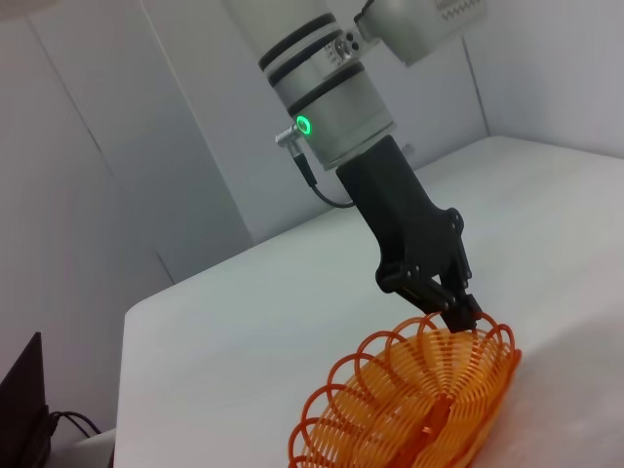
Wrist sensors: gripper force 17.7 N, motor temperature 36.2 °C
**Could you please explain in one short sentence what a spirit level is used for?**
A spirit level is used to check whether a surface is perfectly horizontal or vertical.

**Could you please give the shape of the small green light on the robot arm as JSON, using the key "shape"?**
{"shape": "ring"}

**farther from camera: the basket seen at column 409, row 414 or the spot at column 506, row 48?**
the spot at column 506, row 48

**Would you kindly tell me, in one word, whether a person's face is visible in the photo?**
No

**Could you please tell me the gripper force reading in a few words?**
It is 17.7 N.

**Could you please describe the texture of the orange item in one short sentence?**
It has a woven, wicker-like texture with looped edging along its rim.

**How far off is the spot at column 426, row 410 from the basket seen at column 409, row 414? In meters, please.**
0.012 meters

